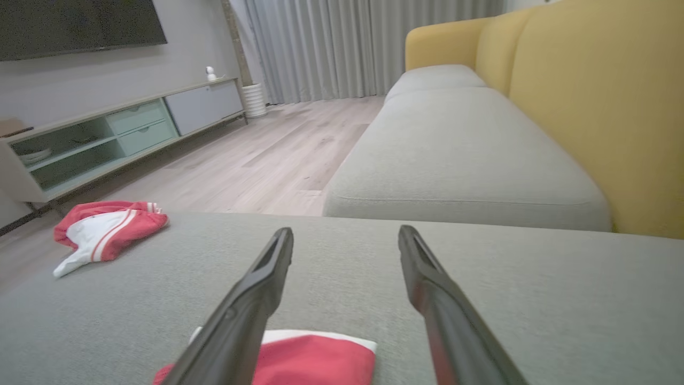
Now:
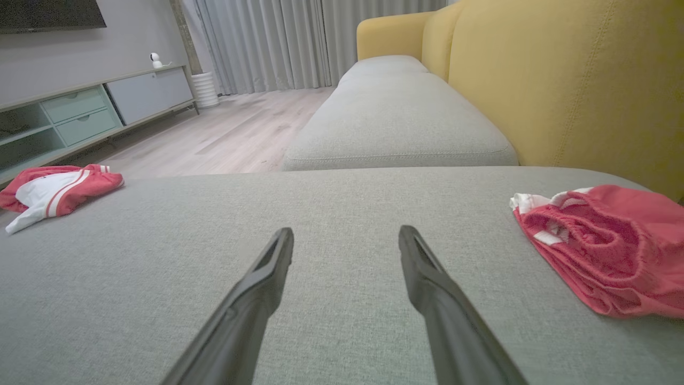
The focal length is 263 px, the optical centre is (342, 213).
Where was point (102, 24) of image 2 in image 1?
[164, 41]
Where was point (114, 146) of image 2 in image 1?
[170, 155]
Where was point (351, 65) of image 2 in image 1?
[398, 75]
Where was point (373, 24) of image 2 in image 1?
[423, 32]
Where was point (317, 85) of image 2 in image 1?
[362, 95]
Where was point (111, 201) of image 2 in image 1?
[154, 248]
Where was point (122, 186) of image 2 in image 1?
[166, 226]
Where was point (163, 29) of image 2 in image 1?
[218, 43]
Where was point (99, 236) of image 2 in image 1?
[137, 300]
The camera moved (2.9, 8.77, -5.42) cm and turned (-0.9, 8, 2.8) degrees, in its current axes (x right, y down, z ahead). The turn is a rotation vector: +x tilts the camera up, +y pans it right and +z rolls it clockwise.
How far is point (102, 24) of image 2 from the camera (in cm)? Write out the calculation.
Same point in image 1: (164, 41)
Lens distortion: too large to triangulate
Depth ≈ 204.7 cm
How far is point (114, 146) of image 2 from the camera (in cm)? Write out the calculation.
Same point in image 1: (170, 155)
Lens distortion: small
With the camera's turn undone = (170, 155) rotated by (0.9, -8, -2.8) degrees = (108, 154)
Shift in y = 154 - 146 = 8 px, too small to triangulate
Depth ≈ 210.7 cm
